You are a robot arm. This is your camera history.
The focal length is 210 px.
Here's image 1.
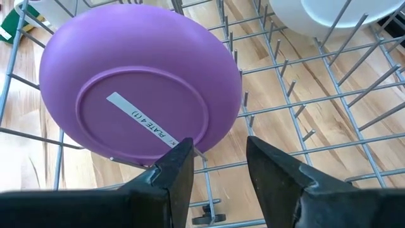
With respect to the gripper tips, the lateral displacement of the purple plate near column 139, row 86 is 0.061 m to the left.
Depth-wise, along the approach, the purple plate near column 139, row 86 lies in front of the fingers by 0.064 m.
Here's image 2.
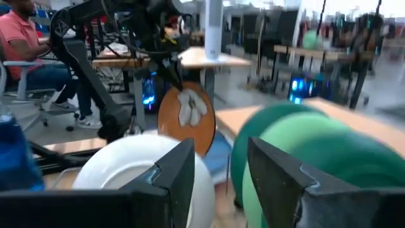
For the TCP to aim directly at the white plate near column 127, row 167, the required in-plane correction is 0.118 m to the left and 0.117 m down.
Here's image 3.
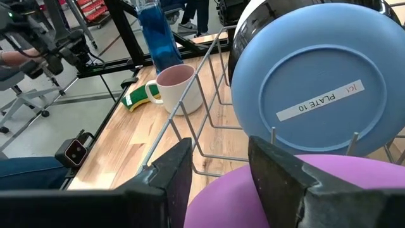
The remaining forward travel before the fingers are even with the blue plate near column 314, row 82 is 0.112 m.
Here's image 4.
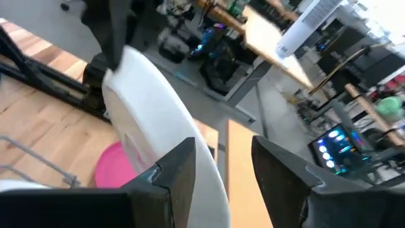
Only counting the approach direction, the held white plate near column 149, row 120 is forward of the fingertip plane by 0.050 m.
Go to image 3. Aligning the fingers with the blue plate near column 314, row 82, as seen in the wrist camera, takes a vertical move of 0.012 m up.
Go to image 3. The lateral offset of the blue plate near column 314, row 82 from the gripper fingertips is 0.103 m to the right.
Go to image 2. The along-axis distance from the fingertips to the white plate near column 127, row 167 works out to 0.150 m.
